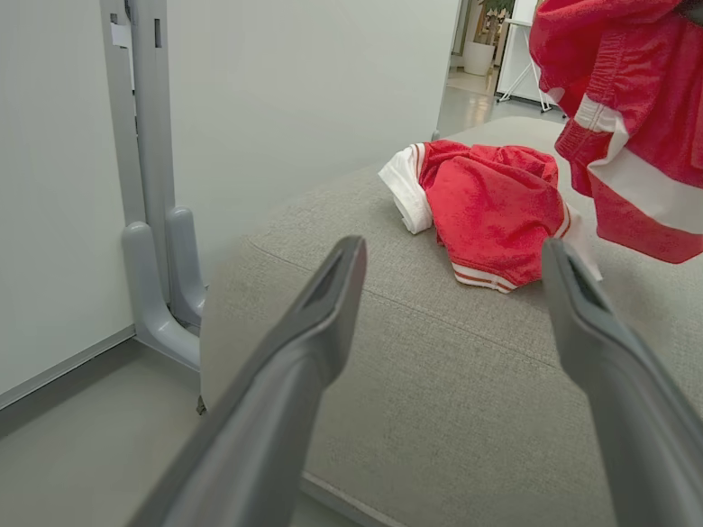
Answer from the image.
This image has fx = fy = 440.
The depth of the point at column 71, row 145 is 0.553 m.
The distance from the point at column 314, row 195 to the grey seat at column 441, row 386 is 0.267 m.
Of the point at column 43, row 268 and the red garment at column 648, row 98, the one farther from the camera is the point at column 43, row 268.
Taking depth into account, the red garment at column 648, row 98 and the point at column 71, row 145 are 0.595 m apart.
